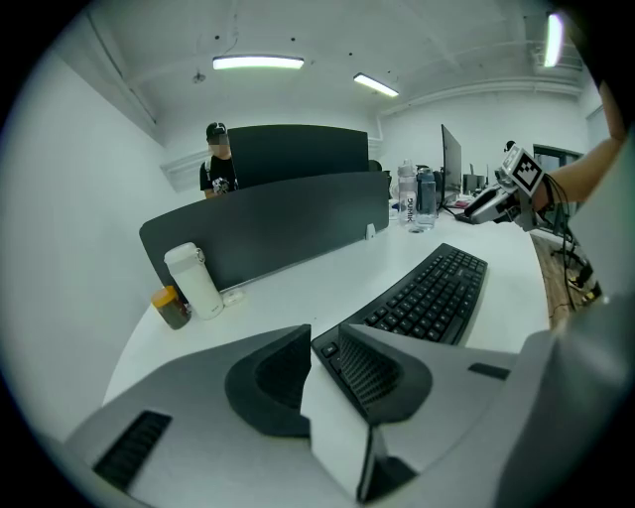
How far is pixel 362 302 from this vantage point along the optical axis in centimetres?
28.8

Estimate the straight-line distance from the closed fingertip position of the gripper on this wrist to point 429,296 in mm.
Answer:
214

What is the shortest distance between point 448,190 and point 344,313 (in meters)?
0.801

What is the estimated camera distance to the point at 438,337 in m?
0.156

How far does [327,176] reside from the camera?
43.5cm

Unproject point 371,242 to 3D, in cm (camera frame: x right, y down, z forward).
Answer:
(19.7, -3.3, 55.0)

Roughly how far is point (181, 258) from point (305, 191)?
13.91 inches

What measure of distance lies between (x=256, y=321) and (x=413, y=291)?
312 millimetres

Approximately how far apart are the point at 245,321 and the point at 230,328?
0.115ft

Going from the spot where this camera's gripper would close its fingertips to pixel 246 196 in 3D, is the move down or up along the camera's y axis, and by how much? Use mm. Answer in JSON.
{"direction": "up", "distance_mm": 193}

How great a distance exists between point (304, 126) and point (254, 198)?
37.6cm

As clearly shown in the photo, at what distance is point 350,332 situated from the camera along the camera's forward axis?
9.5 cm

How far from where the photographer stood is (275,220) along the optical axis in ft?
1.323

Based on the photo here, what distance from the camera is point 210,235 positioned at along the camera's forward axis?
0.332 meters

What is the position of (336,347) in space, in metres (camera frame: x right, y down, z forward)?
(0.023, 0.128, 0.177)

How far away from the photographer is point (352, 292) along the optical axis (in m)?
0.322

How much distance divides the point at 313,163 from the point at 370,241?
386 millimetres

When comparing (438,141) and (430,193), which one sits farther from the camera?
(438,141)

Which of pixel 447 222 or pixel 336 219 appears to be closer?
pixel 336 219

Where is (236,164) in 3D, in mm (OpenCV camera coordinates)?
(-274, -288, 416)

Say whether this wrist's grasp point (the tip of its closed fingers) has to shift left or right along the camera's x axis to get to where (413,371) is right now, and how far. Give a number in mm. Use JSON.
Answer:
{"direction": "right", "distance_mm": 31}

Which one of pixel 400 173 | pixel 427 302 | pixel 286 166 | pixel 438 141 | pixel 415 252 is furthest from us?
pixel 438 141

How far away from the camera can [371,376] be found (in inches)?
2.73

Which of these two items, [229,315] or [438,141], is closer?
[229,315]

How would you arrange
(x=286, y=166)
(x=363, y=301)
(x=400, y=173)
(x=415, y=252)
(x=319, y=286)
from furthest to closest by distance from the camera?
(x=400, y=173) → (x=286, y=166) → (x=415, y=252) → (x=319, y=286) → (x=363, y=301)

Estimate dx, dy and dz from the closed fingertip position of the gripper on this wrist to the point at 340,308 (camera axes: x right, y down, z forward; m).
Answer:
(0.034, 0.060, 0.175)

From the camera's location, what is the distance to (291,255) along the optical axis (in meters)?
0.459
